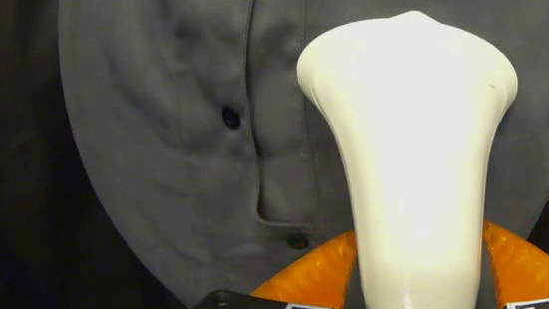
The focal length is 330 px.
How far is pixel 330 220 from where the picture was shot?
223 mm

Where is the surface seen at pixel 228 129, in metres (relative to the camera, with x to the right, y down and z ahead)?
(-0.032, -0.017, 0.224)

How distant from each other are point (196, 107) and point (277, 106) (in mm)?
65

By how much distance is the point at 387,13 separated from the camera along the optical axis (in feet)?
0.510

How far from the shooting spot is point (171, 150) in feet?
0.822

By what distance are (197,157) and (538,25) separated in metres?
0.249

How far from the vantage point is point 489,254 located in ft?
0.314

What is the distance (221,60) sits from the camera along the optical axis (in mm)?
202

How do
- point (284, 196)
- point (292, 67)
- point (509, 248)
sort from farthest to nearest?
1. point (284, 196)
2. point (292, 67)
3. point (509, 248)

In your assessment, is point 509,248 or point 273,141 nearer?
point 509,248

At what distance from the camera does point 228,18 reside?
18.8cm

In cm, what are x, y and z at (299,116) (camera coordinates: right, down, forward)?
(1.5, -2.7, 19.9)

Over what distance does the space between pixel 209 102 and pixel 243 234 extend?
0.116m

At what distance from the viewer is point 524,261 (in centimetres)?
8.4

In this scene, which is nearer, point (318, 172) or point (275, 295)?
point (275, 295)

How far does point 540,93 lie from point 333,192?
149 millimetres

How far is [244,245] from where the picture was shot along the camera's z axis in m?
0.260

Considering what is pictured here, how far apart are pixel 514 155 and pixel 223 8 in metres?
0.207

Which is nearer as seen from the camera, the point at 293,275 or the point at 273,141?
the point at 293,275

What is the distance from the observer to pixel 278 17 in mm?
178

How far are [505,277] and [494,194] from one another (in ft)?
0.343

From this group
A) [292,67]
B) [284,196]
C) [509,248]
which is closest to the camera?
[509,248]

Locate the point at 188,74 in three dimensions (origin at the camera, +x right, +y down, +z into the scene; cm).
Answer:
(-6.4, -5.8, 22.1)
